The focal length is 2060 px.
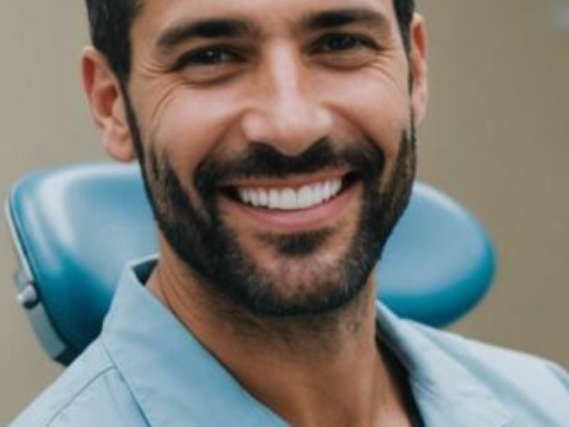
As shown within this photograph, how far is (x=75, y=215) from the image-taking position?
174cm

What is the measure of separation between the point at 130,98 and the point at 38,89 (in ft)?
10.6

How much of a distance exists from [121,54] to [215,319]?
0.61ft

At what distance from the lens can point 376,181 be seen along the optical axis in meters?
1.36

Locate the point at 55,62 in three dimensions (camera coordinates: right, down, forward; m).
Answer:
(-0.50, -0.33, 4.60)

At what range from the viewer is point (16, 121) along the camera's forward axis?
4.51 metres

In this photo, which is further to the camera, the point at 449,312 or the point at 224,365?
the point at 449,312

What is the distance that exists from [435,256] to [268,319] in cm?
63

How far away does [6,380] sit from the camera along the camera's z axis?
4.53 m

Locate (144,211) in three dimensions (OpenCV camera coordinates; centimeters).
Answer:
(-12, 0, 177)

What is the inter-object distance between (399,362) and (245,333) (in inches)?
7.7

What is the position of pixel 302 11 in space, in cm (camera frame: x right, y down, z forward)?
(1, -13, 131)

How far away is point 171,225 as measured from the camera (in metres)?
1.34

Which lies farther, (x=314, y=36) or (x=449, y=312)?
(x=449, y=312)

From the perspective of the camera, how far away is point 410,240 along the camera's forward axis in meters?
1.98

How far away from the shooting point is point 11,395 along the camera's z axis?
4544 mm

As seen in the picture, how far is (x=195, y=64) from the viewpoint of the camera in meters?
1.32

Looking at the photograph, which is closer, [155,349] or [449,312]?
[155,349]

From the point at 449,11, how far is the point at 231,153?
394 cm

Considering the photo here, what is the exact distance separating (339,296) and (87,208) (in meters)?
0.46

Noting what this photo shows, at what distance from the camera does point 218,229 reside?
132 centimetres
